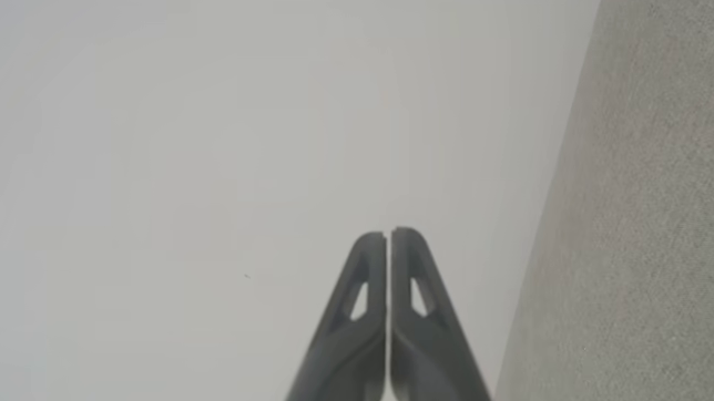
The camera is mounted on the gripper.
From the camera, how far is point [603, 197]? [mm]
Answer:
327 millimetres
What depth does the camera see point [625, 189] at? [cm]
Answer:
29.3 centimetres
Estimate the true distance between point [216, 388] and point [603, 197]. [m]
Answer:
0.629 metres
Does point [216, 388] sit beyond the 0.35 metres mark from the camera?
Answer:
yep
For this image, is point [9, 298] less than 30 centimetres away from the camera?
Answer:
nope
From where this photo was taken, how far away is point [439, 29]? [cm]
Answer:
52.9 centimetres
